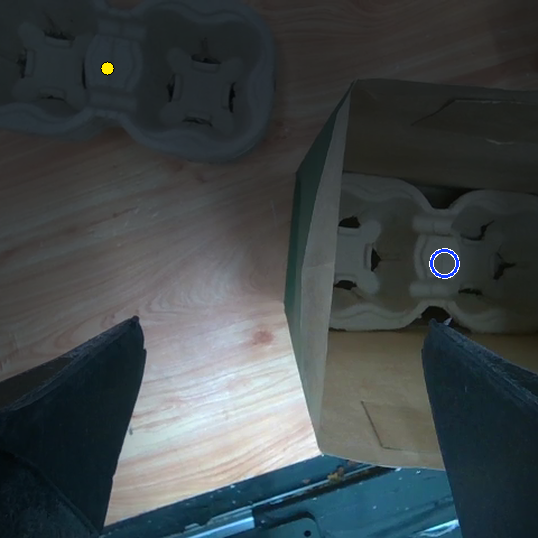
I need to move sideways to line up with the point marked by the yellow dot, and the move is 11.8 cm left.
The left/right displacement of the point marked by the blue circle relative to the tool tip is 11.9 cm right.
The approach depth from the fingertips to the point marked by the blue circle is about 15.6 cm.
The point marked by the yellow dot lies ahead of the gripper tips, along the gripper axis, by 22.4 cm.
